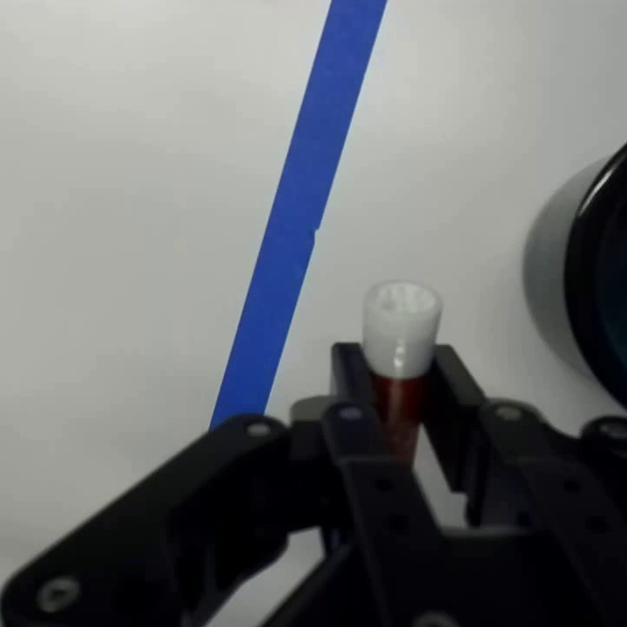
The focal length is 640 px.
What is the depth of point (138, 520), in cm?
9.6
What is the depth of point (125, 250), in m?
0.306
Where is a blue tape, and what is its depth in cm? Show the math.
Position in the image: (280, 266)
Opposite edges: (272, 206), (320, 220)
Apparent size = √((320 − 272)² + (220 − 206)²) = 50 px
True size ≈ 2.3 cm
Depth = focal length × true size / apparent size = 640 × 2.3 / 50 = 29.4 cm
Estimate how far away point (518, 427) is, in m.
0.123
